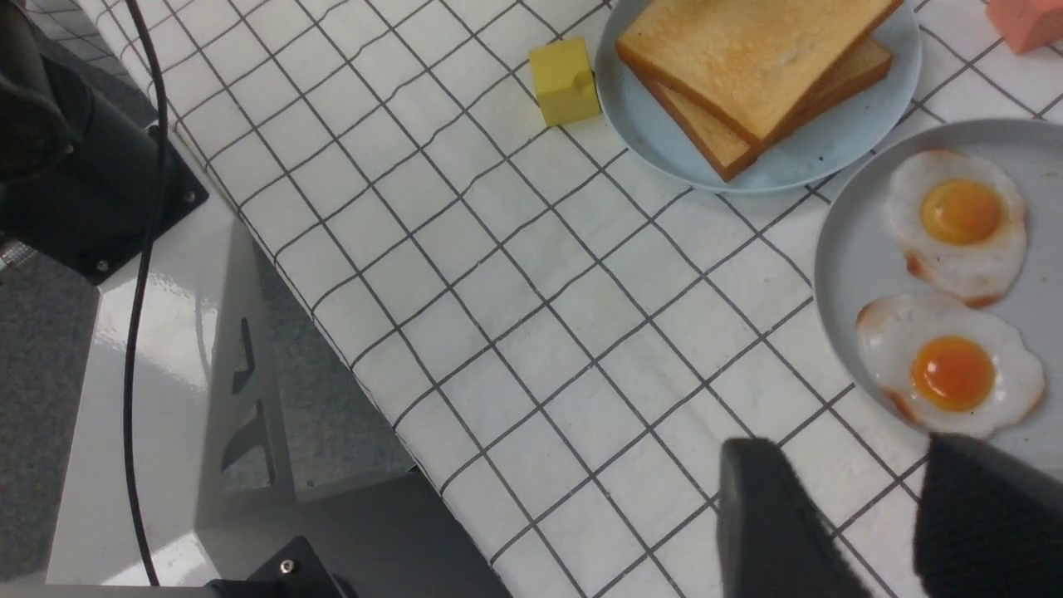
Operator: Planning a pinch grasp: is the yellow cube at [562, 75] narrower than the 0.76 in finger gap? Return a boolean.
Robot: False
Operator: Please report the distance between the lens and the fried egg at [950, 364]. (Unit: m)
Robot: Roughly 0.377 m
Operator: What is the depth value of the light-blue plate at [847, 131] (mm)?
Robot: Roughly 440 mm
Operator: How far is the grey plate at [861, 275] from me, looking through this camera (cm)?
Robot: Roughly 40.9 cm
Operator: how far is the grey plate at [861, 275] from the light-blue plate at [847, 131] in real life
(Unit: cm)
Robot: Roughly 9.0 cm
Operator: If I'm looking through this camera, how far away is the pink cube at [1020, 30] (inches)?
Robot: Roughly 16.7 in
